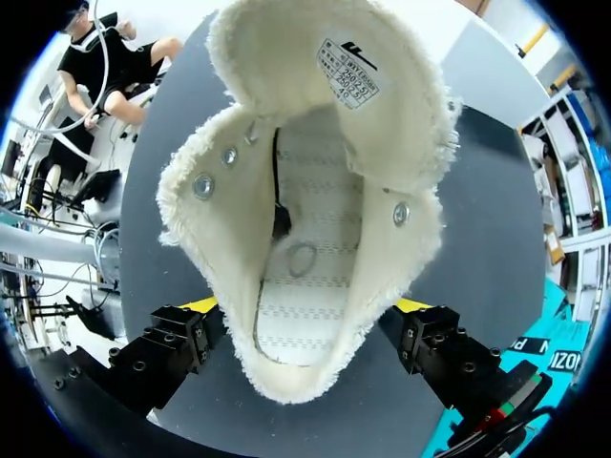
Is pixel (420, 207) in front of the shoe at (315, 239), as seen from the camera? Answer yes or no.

Yes.

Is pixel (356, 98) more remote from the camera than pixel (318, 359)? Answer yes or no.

No.

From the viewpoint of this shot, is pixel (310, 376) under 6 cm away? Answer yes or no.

No.

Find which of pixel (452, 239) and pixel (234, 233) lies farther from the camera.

Pixel (452, 239).

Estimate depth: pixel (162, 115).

17.1 cm.

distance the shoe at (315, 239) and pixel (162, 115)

23.3 cm.

